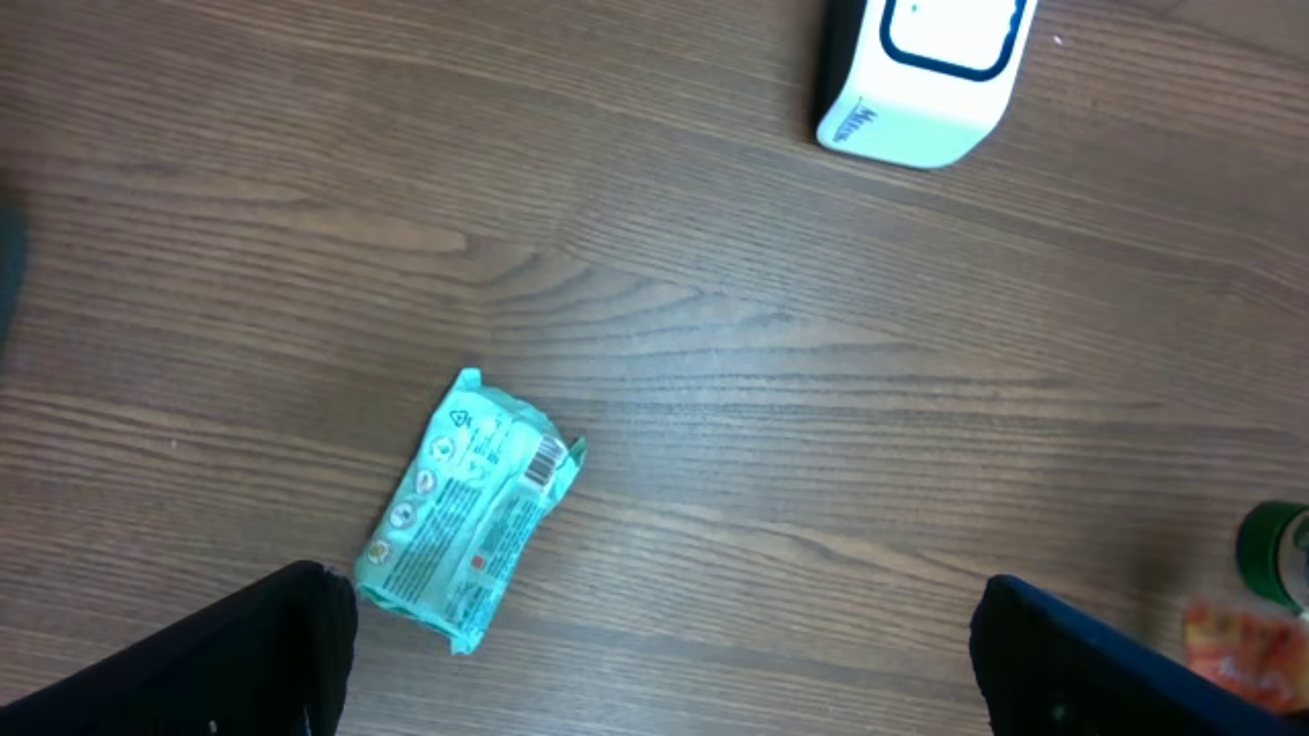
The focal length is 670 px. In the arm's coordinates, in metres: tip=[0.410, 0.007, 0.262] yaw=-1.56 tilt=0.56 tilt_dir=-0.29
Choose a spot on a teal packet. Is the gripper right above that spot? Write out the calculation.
Teal packet: at (487, 479)
Going straight down, the gripper lands at: (566, 470)
Gap right in the picture: about -0.039 m
Gap up in the picture: about -0.005 m
Picture right, in the arm's axes = (cos(yaw), sin(yaw)) = (cos(-1.56), sin(-1.56)) = (0.011, -1.000)
Picture up, in the arm's axes = (-sin(yaw), cos(yaw)) = (1.000, 0.011)
Move = gap right * picture right + gap up * picture up = -0.039 * (0.011, -1.000) + (-0.005) * (1.000, 0.011) = (-0.005, 0.039) m
Target = tip + move = (0.410, 0.007) + (-0.005, 0.039) = (0.405, 0.046) m
Length of the move = sqrt((-0.005)^2 + 0.039^2) = 0.039 m
Lined up (within 0.02 m)? 0.039 >= 0.02, so no
